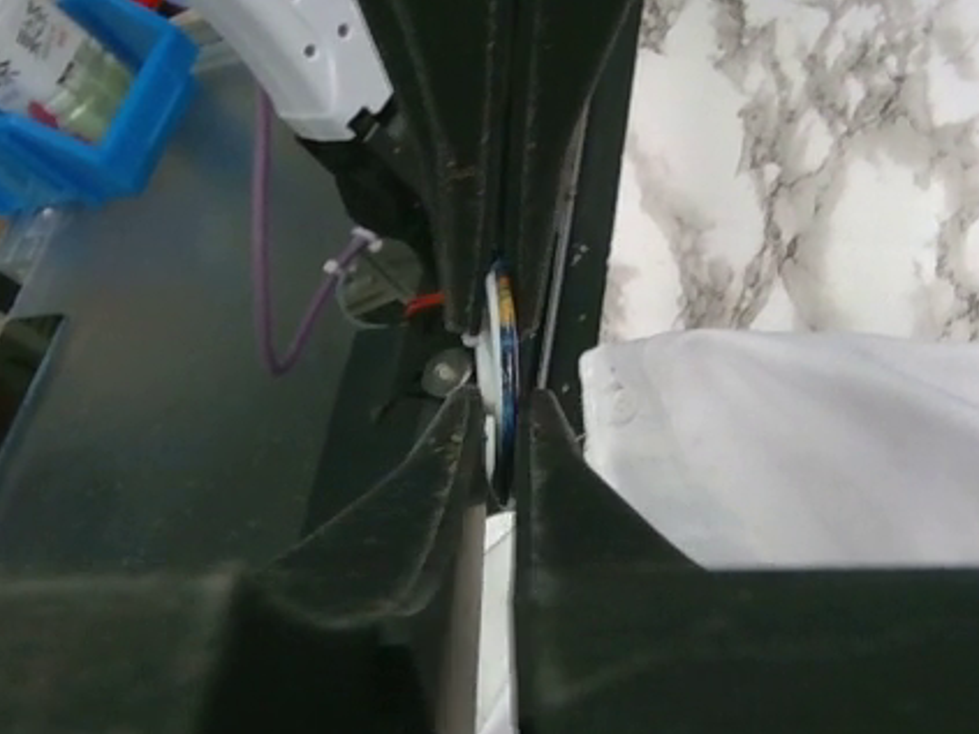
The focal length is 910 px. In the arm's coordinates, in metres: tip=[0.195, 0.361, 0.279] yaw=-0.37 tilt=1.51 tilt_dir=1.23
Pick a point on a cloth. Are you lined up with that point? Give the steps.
Cloth: pixel (764, 448)
Spot straight below the gripper: (806, 713)
Error right in the picture ~ 0.020 m, ignoring height (the point only appears left of the landing spot because of the viewpoint)
Error up in the picture ~ 0.048 m
Picture right, in the arm's axes = (cos(yaw), sin(yaw)) = (cos(-0.37), sin(-0.37)) = (0.932, -0.362)
Picture up, in the arm's axes = (-sin(yaw), cos(yaw)) = (0.362, 0.932)
Move = error right * picture right + error up * picture up = 0.020 * (0.932, -0.362) + 0.048 * (0.362, 0.932) = (0.036, 0.037) m
Target = tip + move = (0.195, 0.361) + (0.036, 0.037) = (0.231, 0.398) m
Length of the move = sqrt(0.036**2 + 0.037**2) = 0.052 m
Lined up (within 0.02 m)? 0.052 >= 0.02, so no
